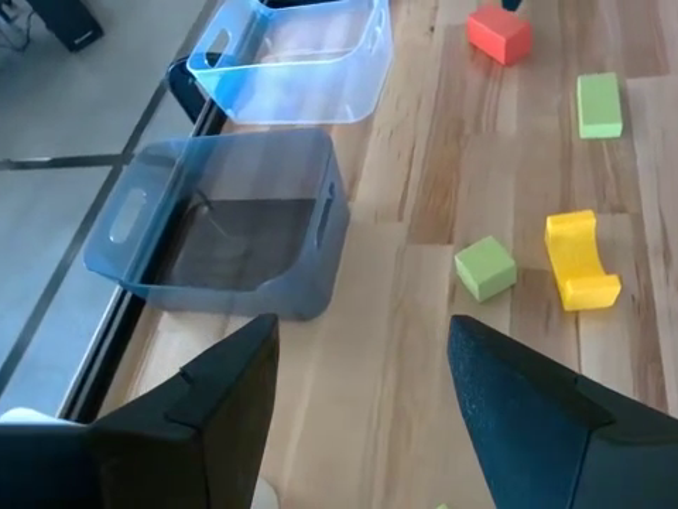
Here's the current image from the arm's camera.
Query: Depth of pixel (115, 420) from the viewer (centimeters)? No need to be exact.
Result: The z-distance from the camera to pixel (115, 420) is 6 centimeters.
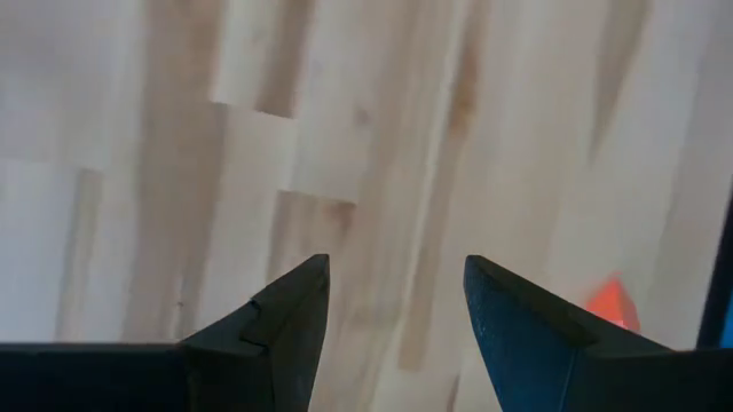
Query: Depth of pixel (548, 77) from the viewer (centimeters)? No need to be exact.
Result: The z-distance from the camera to pixel (548, 77) is 24 centimeters.
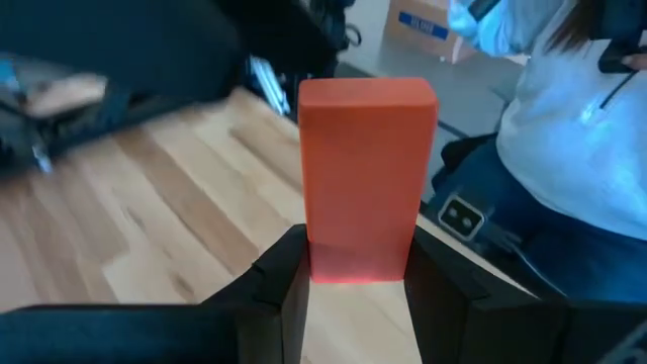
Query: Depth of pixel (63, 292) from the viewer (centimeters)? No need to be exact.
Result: The z-distance from the camera to pixel (63, 292) is 31 centimeters.
